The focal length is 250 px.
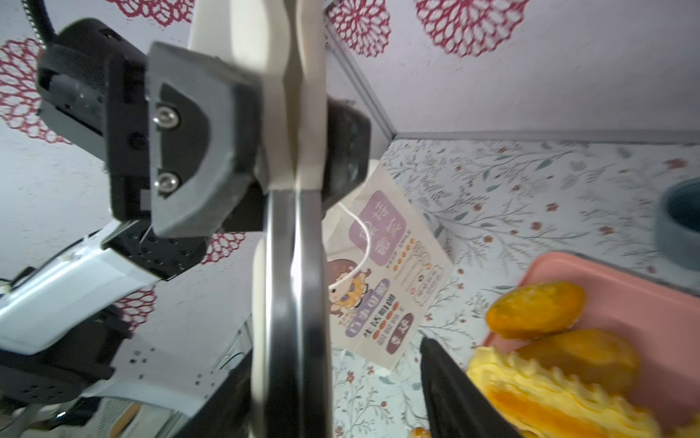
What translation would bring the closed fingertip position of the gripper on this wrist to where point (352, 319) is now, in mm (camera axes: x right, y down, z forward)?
(8, 87, 245)

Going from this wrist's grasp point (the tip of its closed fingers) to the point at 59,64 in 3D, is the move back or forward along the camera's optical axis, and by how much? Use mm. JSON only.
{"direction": "forward", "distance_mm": 39}

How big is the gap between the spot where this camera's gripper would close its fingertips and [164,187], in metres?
0.09

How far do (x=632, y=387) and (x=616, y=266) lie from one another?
136 mm

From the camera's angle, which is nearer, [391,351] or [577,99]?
[391,351]

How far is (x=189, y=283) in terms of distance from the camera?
2.208 feet

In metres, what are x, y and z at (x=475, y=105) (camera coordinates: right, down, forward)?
(0.309, -0.243, 0.588)

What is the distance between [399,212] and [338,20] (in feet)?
1.94

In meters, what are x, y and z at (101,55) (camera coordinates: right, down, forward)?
(-0.139, -0.084, 0.138)

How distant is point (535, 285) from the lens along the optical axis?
32.7 centimetres

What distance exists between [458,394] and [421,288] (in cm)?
37.4

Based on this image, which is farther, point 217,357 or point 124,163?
point 217,357

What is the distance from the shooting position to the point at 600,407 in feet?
0.68

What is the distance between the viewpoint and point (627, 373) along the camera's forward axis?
0.25m

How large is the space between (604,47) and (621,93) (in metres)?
0.08

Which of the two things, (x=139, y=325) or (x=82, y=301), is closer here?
(x=82, y=301)

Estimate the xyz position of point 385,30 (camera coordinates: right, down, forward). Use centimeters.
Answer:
(9.2, -41.3, 59.0)

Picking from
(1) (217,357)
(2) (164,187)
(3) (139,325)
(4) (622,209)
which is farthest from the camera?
(1) (217,357)

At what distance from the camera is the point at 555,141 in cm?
47.3

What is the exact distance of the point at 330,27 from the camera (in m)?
0.69

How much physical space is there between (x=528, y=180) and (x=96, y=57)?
0.58 meters

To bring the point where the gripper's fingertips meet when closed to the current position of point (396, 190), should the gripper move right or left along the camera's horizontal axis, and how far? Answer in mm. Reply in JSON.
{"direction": "right", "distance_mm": 66}

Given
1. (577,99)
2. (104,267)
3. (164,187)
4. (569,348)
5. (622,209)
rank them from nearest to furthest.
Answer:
1. (164,187)
2. (104,267)
3. (569,348)
4. (622,209)
5. (577,99)

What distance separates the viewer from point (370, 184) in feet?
0.98

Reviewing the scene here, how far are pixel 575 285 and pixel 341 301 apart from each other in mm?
288

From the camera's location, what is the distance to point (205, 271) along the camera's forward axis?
2.252 ft

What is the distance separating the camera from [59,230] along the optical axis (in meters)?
0.51
